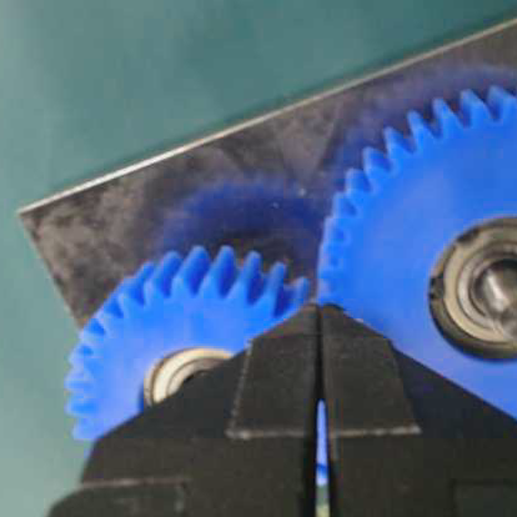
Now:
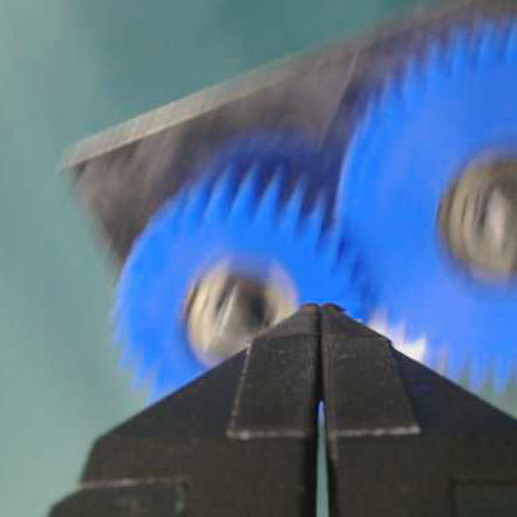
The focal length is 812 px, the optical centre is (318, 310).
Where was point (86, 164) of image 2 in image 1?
[49, 209]
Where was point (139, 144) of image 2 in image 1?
[107, 186]
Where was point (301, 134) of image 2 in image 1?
[283, 181]
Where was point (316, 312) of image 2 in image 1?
on the gripper
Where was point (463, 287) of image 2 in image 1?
[456, 362]
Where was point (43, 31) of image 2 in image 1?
[2, 58]
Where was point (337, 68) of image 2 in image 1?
[323, 111]
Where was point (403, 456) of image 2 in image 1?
on the gripper
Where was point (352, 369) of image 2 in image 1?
on the gripper
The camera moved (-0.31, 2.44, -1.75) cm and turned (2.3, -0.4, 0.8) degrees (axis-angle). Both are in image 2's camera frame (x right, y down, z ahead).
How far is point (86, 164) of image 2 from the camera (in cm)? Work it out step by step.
In image 1: (49, 209)
Lens distortion: small
Corrected for the turn = (49, 209) rotated by (-2.3, 0.4, -0.8) degrees = (55, 246)
Parallax in y = 246 - 164 = 82 px
Pixels from centre = 246 - 310 = -64 px
Depth = (focal length · move down - pixels from centre · move ahead) / parallax = (812 · 2.44 - (-64) · (-1.75)) / 82 = (1981.28 - 112) / 82 = 1869.28 / 82 = 22.8 cm
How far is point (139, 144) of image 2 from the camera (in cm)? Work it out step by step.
In image 1: (107, 186)
Lens distortion: small
Corrected for the turn = (107, 186) rotated by (-2.3, 0.4, -0.8) degrees = (113, 222)
Parallax in y = 222 - 144 = 78 px
Pixels from centre = 222 - 310 = -88 px
Depth = (focal length · move down - pixels from centre · move ahead) / parallax = (812 · 2.44 - (-88) · (-1.75)) / 78 = (1981.28 - 154) / 78 = 1827.28 / 78 = 23.4 cm
